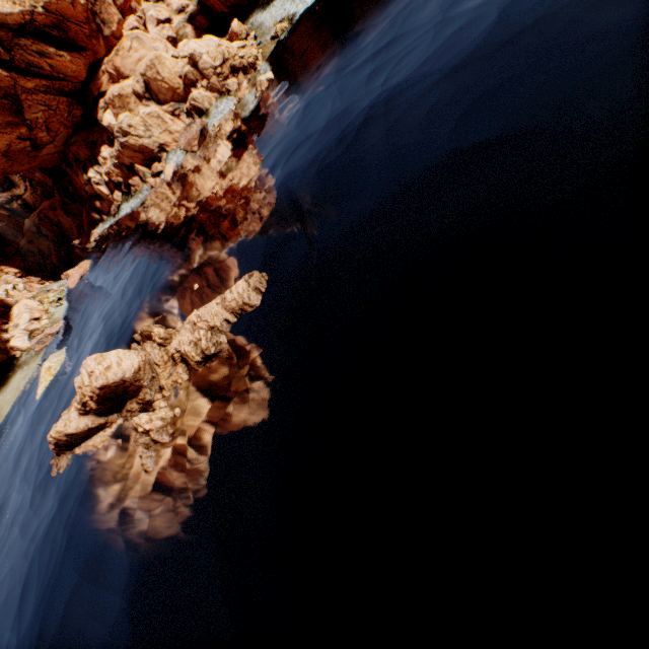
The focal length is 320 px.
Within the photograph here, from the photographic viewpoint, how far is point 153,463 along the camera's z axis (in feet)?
44.3

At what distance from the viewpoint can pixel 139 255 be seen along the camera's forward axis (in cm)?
3084

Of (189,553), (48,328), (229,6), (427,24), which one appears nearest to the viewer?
(189,553)

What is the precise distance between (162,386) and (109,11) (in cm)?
5572

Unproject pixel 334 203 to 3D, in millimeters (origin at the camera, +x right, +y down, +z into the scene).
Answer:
(433, -5450, 14594)

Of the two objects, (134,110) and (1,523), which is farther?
(134,110)

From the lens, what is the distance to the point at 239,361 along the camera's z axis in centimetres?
1329

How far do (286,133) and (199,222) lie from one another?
9082 millimetres

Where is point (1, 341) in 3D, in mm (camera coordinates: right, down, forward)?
(-36858, 1909, 37031)

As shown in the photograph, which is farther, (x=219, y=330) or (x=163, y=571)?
(x=219, y=330)

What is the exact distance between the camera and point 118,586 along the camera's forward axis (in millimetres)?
11391

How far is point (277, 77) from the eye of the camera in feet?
101

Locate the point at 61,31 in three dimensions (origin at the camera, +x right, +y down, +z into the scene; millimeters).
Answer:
(-31728, -35274, 39125)

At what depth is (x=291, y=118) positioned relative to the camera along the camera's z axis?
23.1 m

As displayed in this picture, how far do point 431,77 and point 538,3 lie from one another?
420 cm

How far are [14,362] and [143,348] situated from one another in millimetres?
31080

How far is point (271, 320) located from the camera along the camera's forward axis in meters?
13.3

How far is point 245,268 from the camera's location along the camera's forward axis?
55.0ft

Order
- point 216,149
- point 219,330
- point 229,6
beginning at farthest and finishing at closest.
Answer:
point 229,6, point 216,149, point 219,330

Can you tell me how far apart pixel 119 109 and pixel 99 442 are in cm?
4279

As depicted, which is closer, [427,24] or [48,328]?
[427,24]

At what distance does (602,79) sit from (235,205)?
18.8 metres

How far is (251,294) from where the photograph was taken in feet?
48.0
